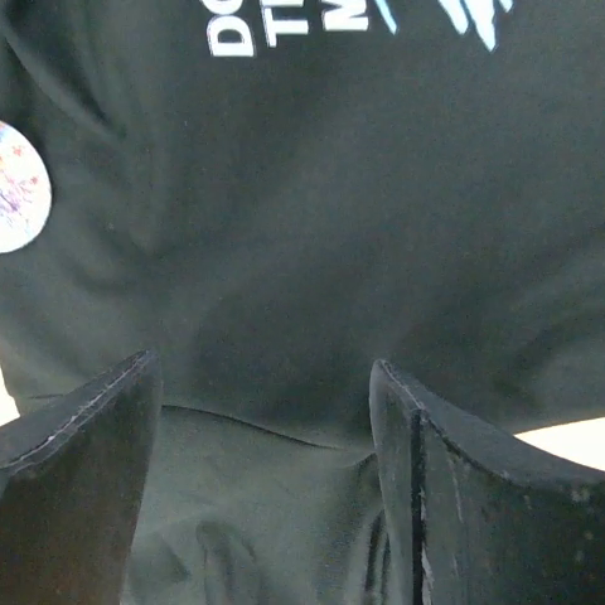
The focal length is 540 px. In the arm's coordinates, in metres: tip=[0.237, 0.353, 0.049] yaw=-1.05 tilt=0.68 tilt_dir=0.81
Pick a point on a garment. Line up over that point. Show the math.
Garment: at (503, 204)
Going straight down, the gripper lands at: (291, 329)
Error right in the image ≈ 0.065 m
Error up in the image ≈ 0.042 m
Image right, in the arm's axes = (cos(yaw), sin(yaw)) = (cos(-1.05), sin(-1.05)) = (0.498, -0.867)
Image up, in the arm's axes = (-sin(yaw), cos(yaw)) = (0.867, 0.498)
Move = error right × image right + error up × image up = 0.065 × (0.498, -0.867) + 0.042 × (0.867, 0.498) = (0.069, -0.035) m
New position = tip + move = (0.237, 0.353) + (0.069, -0.035) = (0.306, 0.318) m
Distance to move = √(0.069² + (-0.035)²) = 0.077 m
Lined up before the move (within 0.02 m)? 0.077 ≥ 0.02, so no
